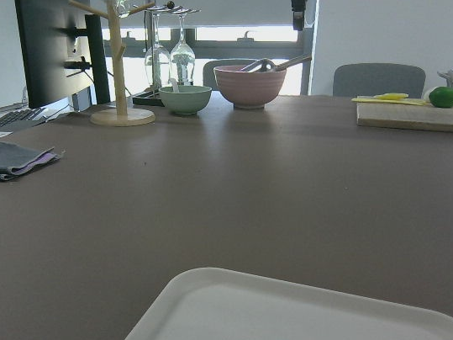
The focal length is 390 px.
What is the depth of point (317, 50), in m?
2.180
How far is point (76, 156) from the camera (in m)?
0.660
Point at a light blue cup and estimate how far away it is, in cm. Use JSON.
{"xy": [192, 99], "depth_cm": 93.6}
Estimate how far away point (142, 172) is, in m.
0.579
